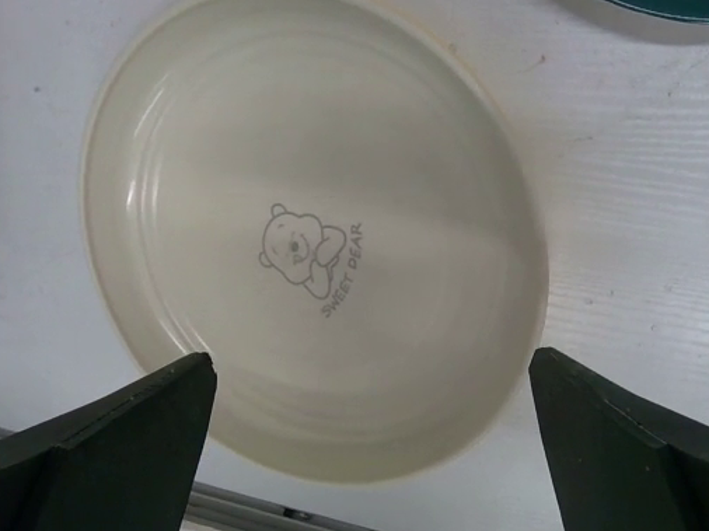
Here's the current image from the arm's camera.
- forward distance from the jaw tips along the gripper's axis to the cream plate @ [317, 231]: 9.0 cm
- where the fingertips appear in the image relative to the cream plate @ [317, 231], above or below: below
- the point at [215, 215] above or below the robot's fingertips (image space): above
